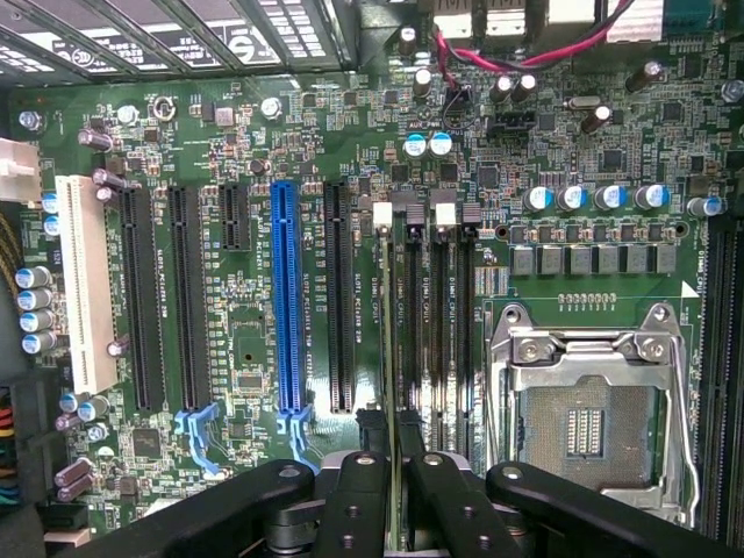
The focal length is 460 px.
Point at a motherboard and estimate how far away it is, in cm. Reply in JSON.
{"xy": [300, 264], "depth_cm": 18.3}
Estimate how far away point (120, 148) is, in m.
0.185
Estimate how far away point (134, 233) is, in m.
0.182
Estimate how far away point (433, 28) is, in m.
0.161
